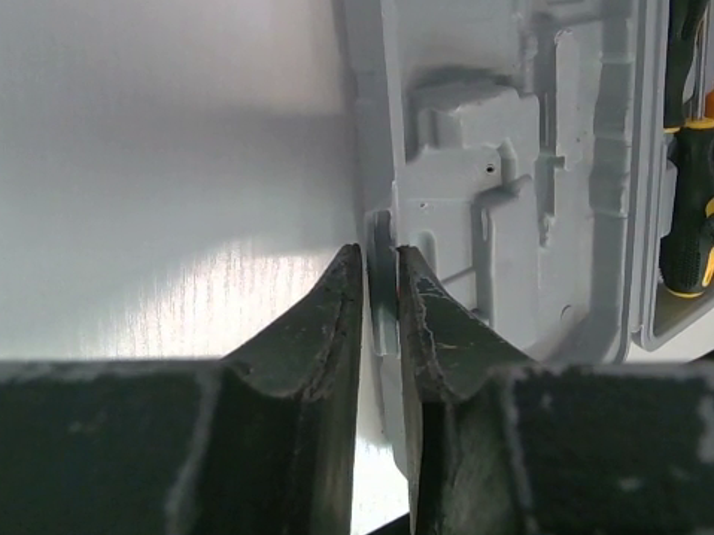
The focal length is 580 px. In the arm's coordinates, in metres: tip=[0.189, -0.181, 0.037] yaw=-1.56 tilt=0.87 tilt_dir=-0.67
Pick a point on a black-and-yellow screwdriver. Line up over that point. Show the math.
Black-and-yellow screwdriver: at (689, 254)
Spot straight below the gripper: (322, 233)
Gap right in the picture ≈ 0.174 m
Gap up in the picture ≈ -0.038 m
Picture right, in the arm's axes = (cos(yaw), sin(yaw)) = (cos(-1.56), sin(-1.56)) = (0.011, -1.000)
Picture up, in the arm's axes = (-sin(yaw), cos(yaw)) = (1.000, 0.011)
Move = gap right × picture right + gap up × picture up = 0.174 × (0.011, -1.000) + (-0.038) × (1.000, 0.011) = (-0.036, -0.174) m
New position = tip + move = (0.189, -0.181) + (-0.036, -0.174) = (0.153, -0.355) m
Distance to move = √((-0.036)² + (-0.174)²) = 0.178 m
Already lined up (within 0.02 m)? 0.178 ≥ 0.02, so no
